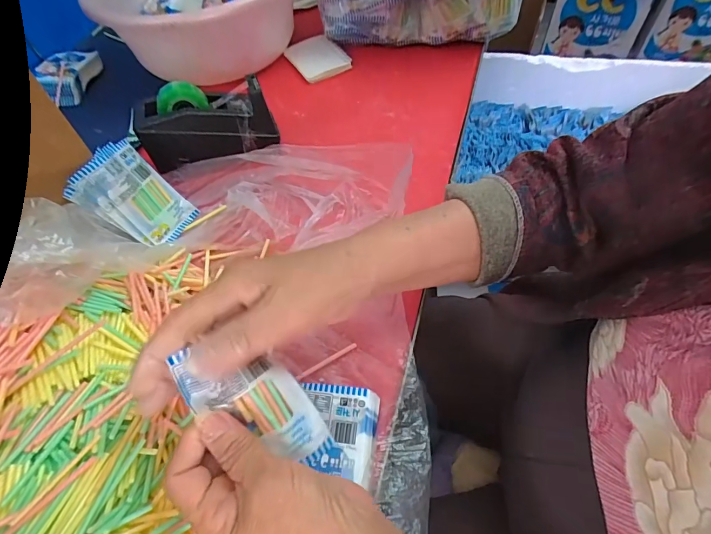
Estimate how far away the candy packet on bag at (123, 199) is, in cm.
39.6
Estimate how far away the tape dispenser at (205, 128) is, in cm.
45.4
